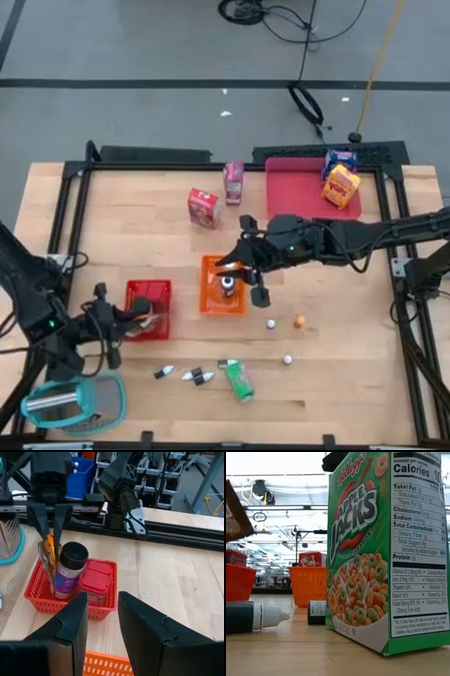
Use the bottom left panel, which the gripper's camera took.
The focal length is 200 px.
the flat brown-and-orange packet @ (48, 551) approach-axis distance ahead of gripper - 7.4 inches
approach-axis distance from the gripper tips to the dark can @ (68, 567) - 8.0 inches
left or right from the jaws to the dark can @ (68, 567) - left
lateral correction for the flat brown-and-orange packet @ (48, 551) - left
